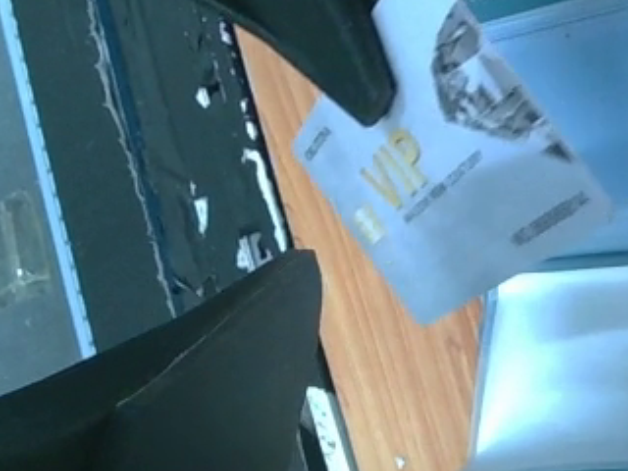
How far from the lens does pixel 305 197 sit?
30.4cm

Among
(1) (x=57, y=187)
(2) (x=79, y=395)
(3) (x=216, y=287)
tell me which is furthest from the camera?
(1) (x=57, y=187)

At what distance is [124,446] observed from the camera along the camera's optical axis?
0.272ft

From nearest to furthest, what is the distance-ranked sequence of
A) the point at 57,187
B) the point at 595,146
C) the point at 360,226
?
the point at 360,226, the point at 595,146, the point at 57,187

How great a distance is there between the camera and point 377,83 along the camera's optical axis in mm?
152

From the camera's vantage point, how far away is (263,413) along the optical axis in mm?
123

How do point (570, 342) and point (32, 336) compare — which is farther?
point (32, 336)

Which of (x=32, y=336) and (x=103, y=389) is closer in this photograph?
(x=103, y=389)

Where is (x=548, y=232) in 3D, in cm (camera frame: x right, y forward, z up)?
(3.9, 13.8, 0.0)

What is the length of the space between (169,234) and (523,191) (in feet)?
0.766

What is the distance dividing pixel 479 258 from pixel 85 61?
0.261m

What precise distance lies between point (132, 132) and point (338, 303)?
0.120 meters

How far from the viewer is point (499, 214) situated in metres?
0.146

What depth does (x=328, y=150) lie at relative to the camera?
0.186 meters

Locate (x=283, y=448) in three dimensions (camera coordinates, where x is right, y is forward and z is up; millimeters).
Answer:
(-4, 136, -32)

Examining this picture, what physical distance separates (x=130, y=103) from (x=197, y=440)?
0.913 feet

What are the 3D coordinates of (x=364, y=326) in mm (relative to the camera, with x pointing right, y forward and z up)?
(18, 293, -31)

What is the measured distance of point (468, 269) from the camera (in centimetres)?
16.3

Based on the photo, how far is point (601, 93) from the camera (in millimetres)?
210

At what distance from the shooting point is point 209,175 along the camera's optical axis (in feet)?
1.104

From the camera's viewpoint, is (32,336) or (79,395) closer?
(79,395)

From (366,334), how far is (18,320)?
0.197 meters
